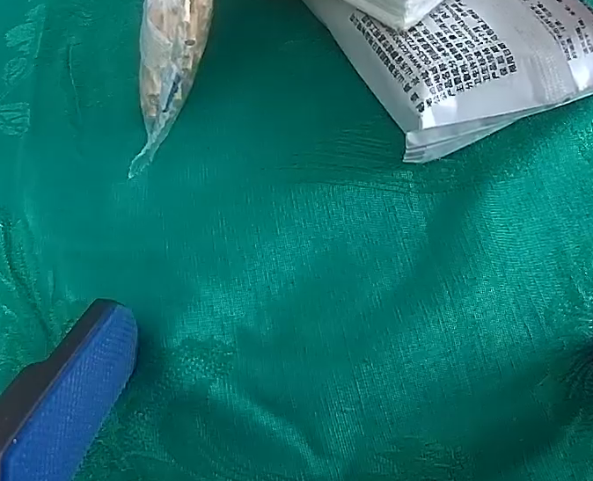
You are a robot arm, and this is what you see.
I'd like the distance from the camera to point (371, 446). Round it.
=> about 4 in
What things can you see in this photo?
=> There is a printed packet, a clear plastic bag with tan contents, part of a white item, and a gripper finger on a cloth.
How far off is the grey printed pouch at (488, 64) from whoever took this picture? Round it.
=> about 5 in
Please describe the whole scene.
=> A shiny green cloth with a woven pattern fills most of the view. A clear bag with tan contents and a pale packet with dark printing lie near the top, with part of a white item over the packet. A blue and black gripper finger reaches in from the lower left.
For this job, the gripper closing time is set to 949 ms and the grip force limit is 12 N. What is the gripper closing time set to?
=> The gripper closing time is set to 949 ms.
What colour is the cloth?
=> Shiny green
